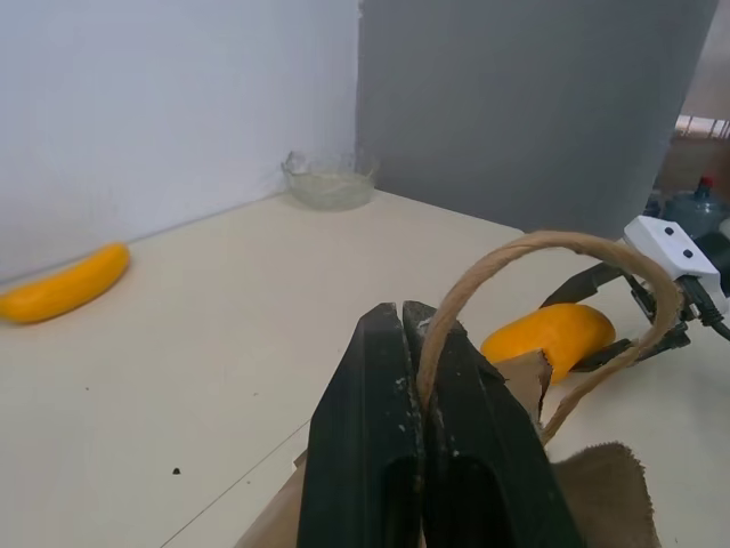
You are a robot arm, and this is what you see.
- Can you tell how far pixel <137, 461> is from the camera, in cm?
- Approx. 30.3 centimeters.
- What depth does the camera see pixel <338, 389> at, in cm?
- Approx. 6.7 centimeters.
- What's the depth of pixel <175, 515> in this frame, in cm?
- Approx. 27.1 centimeters.
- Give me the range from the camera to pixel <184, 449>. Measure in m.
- Approx. 0.313 meters.
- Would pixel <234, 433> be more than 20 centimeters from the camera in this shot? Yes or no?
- Yes.
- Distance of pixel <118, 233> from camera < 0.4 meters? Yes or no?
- No.
